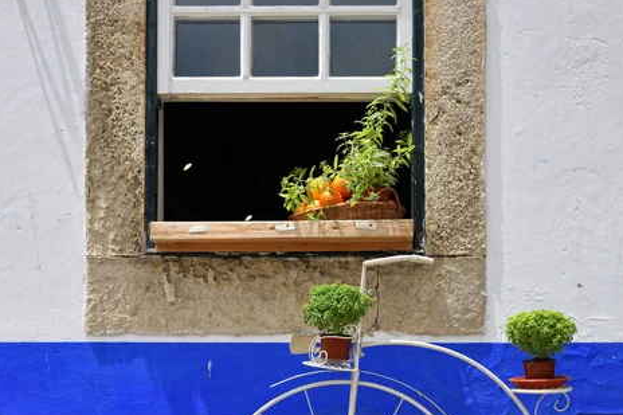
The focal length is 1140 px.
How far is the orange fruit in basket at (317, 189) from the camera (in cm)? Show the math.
Endpoints: (319, 177), (319, 204)
True size ≈ 11.8 cm
Size in the image = 204 - 177 = 27 px
Distance from the camera = focal length * true size / size in the image = 1140 * 11.8 / 27 = 498.2 cm
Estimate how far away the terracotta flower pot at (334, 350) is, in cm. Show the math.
Endpoints: (319, 347), (352, 347)
True size ≈ 12.6 cm
Size in the image = 352 - 319 = 33 px
Distance from the camera = focal length * true size / size in the image = 1140 * 12.6 / 33 = 435.3 cm
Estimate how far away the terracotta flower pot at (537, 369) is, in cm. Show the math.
Endpoints: (523, 368), (555, 368)
True size ≈ 12.6 cm
Size in the image = 555 - 523 = 32 px
Distance from the camera = focal length * true size / size in the image = 1140 * 12.6 / 32 = 448.9 cm
